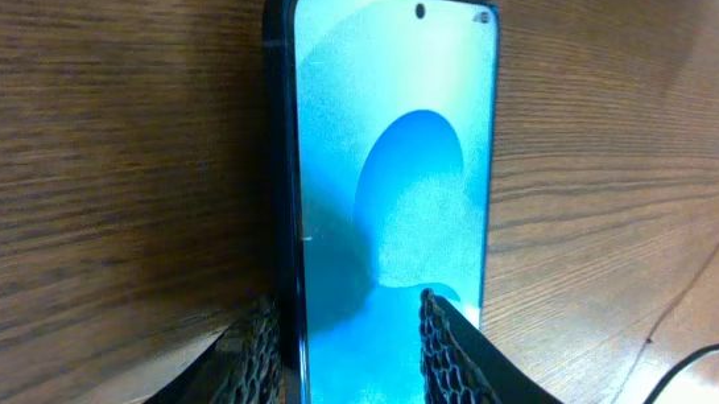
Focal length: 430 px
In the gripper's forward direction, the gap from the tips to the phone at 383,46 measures 2.7 centimeters.
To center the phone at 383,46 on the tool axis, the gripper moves 0.7 centimeters to the right and 5.4 centimeters up.
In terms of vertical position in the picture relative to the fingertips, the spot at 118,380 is further down.
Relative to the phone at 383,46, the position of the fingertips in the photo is lower.
